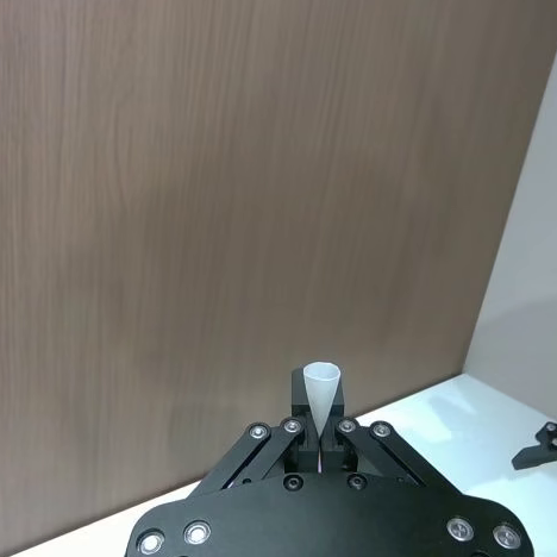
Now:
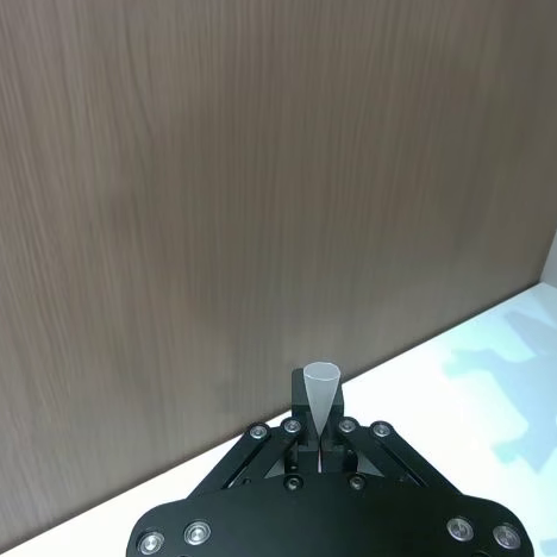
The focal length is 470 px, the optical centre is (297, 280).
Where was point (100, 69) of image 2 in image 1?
[90, 149]
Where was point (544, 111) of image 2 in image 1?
[459, 222]
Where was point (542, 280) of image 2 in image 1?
[464, 371]
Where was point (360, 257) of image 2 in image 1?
[295, 330]
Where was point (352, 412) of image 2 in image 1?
hidden
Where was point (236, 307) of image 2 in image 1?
[178, 363]
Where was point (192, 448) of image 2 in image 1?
[119, 502]
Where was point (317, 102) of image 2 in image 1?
[265, 194]
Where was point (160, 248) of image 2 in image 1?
[116, 300]
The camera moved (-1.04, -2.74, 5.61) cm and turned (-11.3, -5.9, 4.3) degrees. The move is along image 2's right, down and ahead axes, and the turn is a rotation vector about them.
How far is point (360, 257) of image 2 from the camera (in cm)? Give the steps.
In image 1: (295, 330)
Lens distortion: small
With the camera's turn undone = (295, 330) rotated by (11.3, 5.9, -4.3) degrees = (344, 235)
Disparity in y = 235 - 257 = -22 px
Pixels from centre = 235 - 280 = -45 px
Depth = (focal length × move down - pixels from centre × move ahead) / disparity = (470 × (-2.74) - (-45) × 5.61) / (-22) = (-1287.8 - (-252.45)) / (-22) = -1035.35 / (-22) = 47.1 cm
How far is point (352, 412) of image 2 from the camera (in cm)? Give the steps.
In image 1: hidden, so can't triangulate
Depth by eye ≈ 50.9 cm
